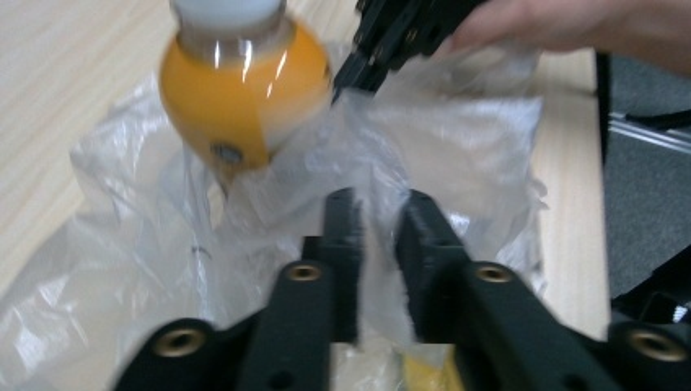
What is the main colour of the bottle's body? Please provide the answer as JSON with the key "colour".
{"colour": "orange"}
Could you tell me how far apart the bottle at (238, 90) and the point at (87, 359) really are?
around 17.3 cm
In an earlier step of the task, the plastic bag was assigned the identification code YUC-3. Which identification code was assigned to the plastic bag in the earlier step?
The code YUC-3.
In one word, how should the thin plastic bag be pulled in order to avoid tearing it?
Gently
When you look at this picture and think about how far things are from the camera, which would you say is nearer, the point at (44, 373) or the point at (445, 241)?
the point at (445, 241)
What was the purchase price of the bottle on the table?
The price of the bottle cannot be determined from the photo.
